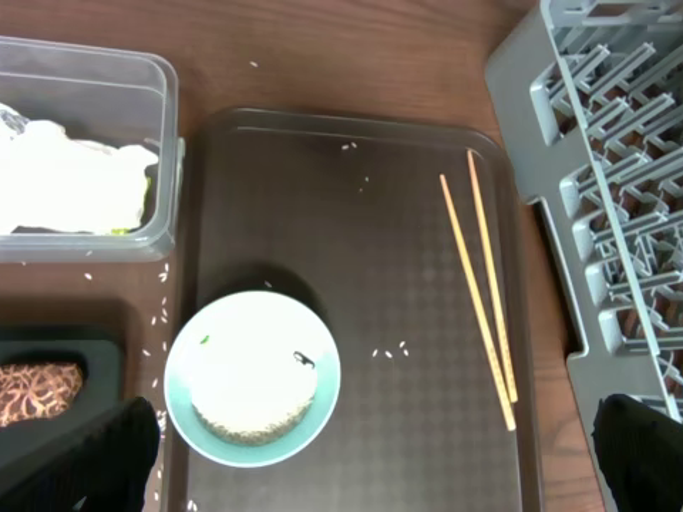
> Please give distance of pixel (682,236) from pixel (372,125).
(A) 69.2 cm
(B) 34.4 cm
B
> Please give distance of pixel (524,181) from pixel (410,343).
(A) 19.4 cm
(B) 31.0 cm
A
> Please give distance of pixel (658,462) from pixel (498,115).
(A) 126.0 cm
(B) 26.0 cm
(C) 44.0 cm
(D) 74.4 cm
C
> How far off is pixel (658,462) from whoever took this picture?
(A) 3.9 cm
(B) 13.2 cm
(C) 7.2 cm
C
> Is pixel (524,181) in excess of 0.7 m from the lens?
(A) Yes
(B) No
B
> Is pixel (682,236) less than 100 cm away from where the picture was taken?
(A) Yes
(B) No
A
